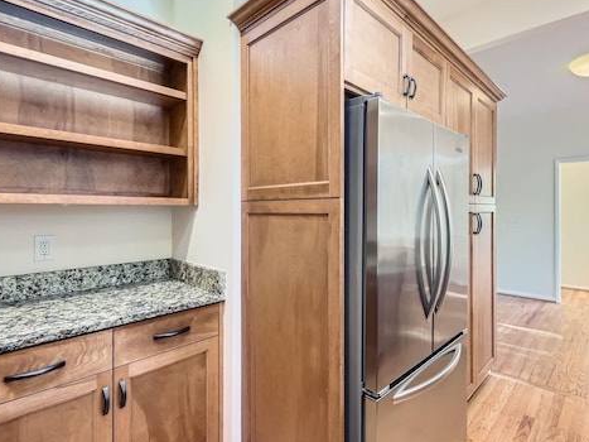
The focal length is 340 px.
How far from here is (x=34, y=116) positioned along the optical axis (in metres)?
1.62

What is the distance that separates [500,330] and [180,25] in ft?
13.4

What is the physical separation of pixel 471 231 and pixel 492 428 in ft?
3.92

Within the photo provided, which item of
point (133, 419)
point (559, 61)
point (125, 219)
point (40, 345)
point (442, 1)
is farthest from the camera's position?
point (559, 61)

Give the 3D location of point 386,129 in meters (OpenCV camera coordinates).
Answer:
(0.33, -0.33, 1.19)

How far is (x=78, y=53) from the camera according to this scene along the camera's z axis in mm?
1692

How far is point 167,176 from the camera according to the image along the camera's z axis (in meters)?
2.06

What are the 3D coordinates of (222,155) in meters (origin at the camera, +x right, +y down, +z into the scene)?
(-0.35, -0.33, 1.69)

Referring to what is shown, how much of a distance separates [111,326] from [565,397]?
115 inches

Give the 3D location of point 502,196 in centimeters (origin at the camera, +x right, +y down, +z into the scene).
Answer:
(318, -38, 502)

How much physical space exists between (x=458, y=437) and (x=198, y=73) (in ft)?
7.74

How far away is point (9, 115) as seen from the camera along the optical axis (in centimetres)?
156

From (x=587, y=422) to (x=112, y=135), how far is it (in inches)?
128

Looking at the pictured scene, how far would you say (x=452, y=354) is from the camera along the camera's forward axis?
1656 millimetres

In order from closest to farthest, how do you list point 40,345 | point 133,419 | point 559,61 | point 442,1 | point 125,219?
point 40,345, point 133,419, point 125,219, point 442,1, point 559,61

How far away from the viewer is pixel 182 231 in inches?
80.2

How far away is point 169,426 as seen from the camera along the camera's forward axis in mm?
1559

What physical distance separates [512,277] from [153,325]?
528cm

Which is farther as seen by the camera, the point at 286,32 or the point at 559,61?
the point at 559,61

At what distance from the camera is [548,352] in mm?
3042

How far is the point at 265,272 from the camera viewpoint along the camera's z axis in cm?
152

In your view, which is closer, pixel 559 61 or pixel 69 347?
pixel 69 347

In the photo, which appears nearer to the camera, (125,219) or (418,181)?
(418,181)
